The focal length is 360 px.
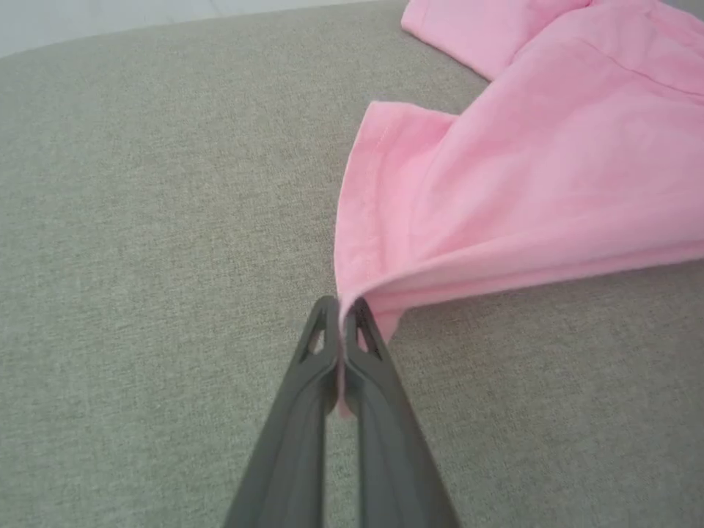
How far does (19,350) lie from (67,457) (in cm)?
5.6

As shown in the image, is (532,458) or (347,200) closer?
(532,458)

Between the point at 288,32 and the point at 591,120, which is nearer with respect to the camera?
the point at 591,120

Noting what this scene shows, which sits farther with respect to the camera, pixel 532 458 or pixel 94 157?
pixel 94 157

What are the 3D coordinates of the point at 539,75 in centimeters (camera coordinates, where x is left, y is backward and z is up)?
(-10.3, -19.1, 10.4)

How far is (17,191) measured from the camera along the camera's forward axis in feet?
0.644

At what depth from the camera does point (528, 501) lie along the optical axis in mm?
134

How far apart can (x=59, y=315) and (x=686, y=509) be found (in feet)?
0.912

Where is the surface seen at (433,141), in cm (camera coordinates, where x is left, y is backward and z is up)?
(-4.4, -19.3, 6.7)

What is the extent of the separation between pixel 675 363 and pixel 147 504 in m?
0.224

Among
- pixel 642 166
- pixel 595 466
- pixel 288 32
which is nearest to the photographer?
pixel 595 466

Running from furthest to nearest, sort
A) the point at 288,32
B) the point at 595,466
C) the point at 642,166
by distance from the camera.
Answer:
the point at 288,32 > the point at 642,166 > the point at 595,466

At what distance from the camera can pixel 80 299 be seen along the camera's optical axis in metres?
0.170

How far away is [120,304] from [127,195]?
6.2 centimetres

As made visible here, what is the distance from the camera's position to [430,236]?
0.529 feet

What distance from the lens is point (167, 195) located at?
0.628 feet

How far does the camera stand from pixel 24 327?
0.164 metres

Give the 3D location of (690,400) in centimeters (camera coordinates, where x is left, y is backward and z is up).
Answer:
(-14.1, -14.5, -5.7)

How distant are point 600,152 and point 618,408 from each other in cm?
12.1

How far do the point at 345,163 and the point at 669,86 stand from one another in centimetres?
20.1

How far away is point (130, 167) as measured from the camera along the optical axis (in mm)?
200

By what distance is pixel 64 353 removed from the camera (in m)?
0.160

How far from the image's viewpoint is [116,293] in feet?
0.561
